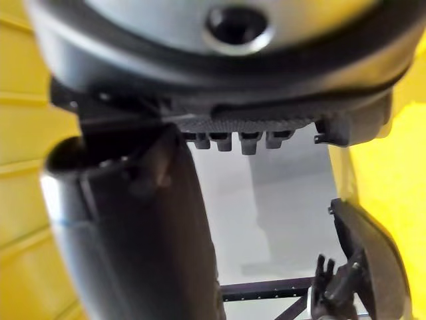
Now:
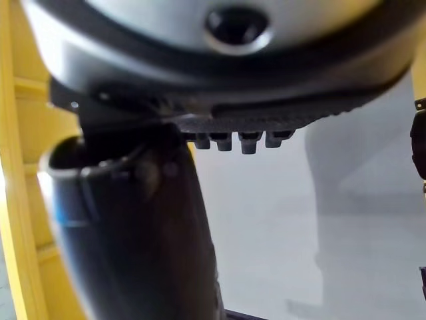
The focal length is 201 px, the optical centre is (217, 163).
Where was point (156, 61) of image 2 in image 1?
moved
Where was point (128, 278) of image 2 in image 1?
on the gripper
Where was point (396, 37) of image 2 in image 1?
on the gripper
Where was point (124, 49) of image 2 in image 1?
moved
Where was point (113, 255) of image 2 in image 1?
on the gripper
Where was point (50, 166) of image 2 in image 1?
on the gripper
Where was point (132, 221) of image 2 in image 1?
on the gripper
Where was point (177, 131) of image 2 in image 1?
on the gripper
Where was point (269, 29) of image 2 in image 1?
moved
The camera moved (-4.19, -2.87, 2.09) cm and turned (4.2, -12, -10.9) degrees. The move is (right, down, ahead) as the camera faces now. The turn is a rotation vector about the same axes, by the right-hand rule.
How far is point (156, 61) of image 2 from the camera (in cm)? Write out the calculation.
In image 1: it moved, so can't triangulate
Depth by eye ≈ 5.1 cm
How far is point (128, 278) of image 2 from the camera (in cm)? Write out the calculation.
In image 1: it moves with the camera, so can't triangulate
Depth by eye ≈ 5.9 cm
